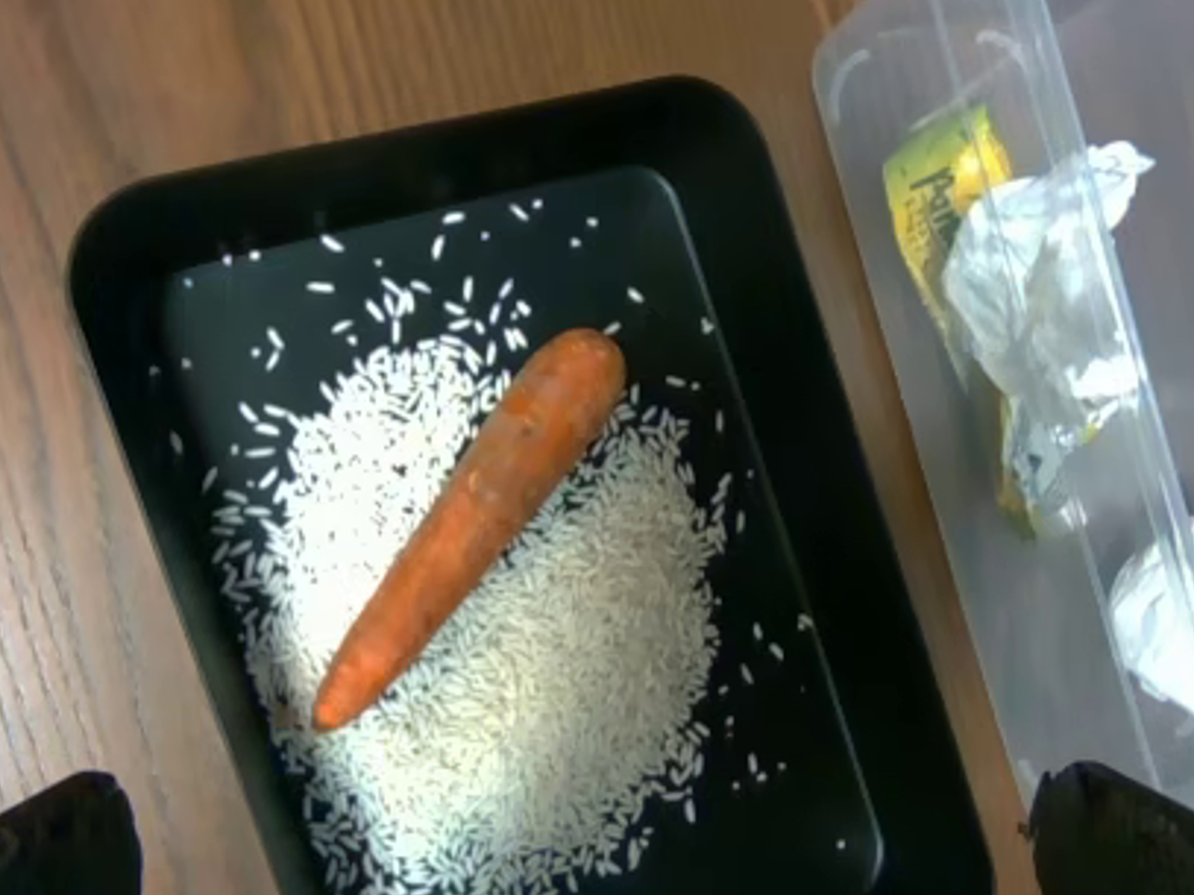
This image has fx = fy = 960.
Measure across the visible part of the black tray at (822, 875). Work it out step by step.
Physical span ≈ 19.1 cm
Edge pixels: (209, 691), (866, 482)
Span in the image = √((866 − 209)² + (691 − 482)²) = 689 px
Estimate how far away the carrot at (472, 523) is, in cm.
25.5
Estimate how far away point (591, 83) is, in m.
0.299
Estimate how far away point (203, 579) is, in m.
0.248
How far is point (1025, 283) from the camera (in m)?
0.275
